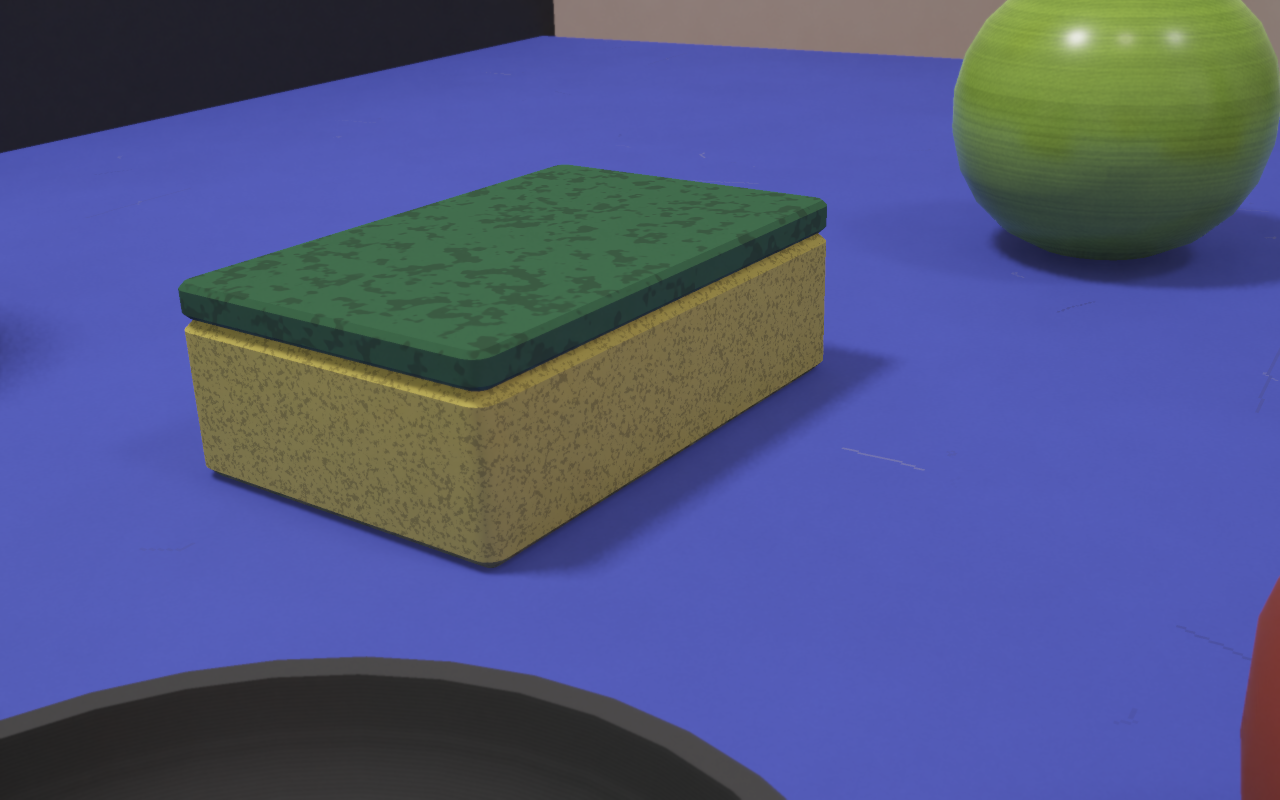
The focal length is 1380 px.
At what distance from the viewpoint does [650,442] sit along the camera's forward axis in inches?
8.84

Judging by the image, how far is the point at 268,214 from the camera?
400 millimetres

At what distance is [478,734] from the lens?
125 mm

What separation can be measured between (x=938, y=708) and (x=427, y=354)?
8.2 centimetres

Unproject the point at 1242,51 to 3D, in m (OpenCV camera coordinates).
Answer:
(0.131, -0.076, 0.299)

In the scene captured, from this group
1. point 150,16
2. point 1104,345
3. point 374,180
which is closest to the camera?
point 1104,345

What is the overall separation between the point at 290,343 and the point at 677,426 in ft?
0.211

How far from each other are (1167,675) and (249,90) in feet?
1.660

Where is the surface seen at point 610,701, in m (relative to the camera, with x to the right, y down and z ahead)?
(-0.003, 0.027, 0.121)

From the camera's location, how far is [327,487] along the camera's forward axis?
8.40 inches

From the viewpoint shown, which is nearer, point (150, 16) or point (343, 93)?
point (150, 16)

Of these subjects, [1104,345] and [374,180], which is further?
[374,180]

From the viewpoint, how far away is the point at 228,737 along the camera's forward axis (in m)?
0.126

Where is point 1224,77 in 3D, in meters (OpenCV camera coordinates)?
(0.125, -0.069, 0.296)

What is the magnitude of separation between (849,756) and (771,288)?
109mm

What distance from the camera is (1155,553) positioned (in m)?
0.199

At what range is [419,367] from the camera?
0.192 metres

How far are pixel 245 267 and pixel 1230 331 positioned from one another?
0.197 m

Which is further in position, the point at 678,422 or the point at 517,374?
the point at 678,422

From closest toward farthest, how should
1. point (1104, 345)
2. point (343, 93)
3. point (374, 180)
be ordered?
point (1104, 345) → point (374, 180) → point (343, 93)

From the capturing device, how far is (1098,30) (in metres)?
0.299

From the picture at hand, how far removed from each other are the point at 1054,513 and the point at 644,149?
28.6cm

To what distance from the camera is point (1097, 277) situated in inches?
12.73
